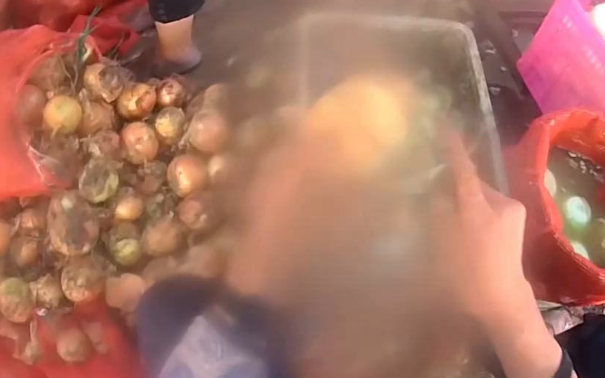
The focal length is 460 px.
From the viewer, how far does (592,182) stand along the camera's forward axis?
2.371ft

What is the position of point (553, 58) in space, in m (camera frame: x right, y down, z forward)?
(0.538, -0.302, 0.858)

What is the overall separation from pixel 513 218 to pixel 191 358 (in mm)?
306

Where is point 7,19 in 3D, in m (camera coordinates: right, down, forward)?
(-0.814, -0.493, 1.006)

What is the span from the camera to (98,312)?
72.4 cm

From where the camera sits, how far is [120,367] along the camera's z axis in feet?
2.221

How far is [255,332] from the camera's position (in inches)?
15.77

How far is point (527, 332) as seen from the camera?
13.61 inches

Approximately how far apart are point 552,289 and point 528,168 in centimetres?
21.1

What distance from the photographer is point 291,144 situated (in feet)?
2.858

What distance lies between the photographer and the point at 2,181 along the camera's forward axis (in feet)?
2.384

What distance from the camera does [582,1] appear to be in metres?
0.752

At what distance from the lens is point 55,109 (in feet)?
2.589

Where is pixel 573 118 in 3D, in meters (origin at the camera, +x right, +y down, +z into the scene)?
(0.442, -0.129, 0.651)
